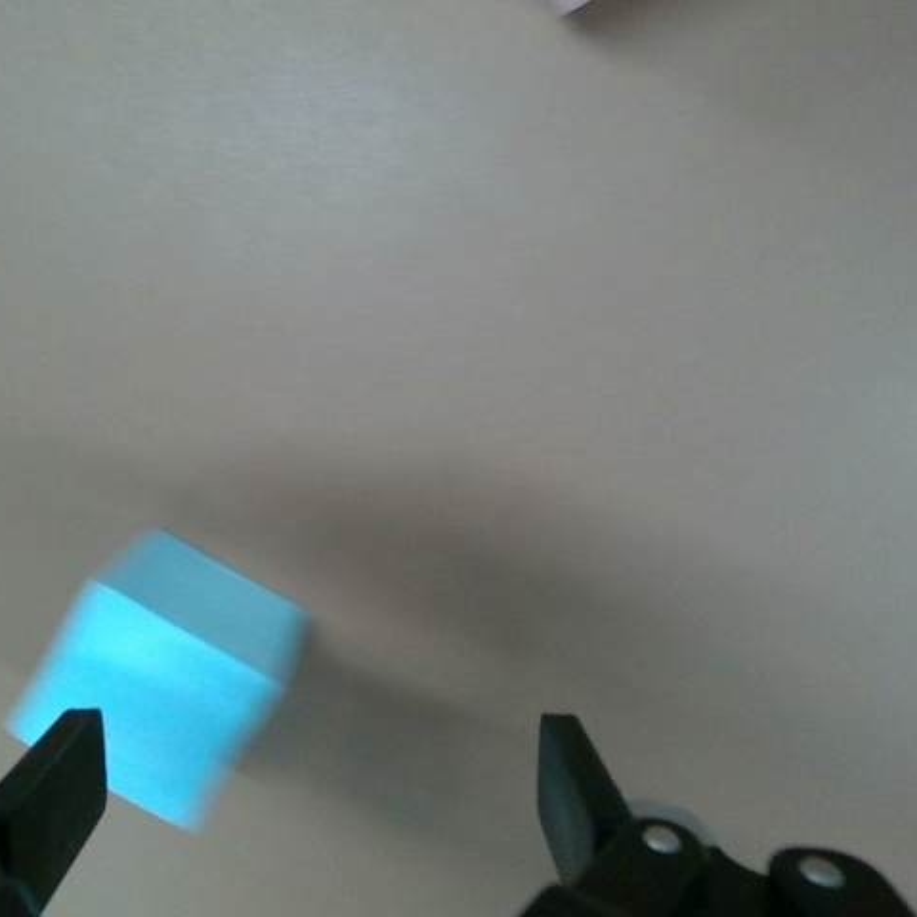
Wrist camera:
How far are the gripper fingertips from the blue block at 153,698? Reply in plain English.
3.3 in from the fingertips.

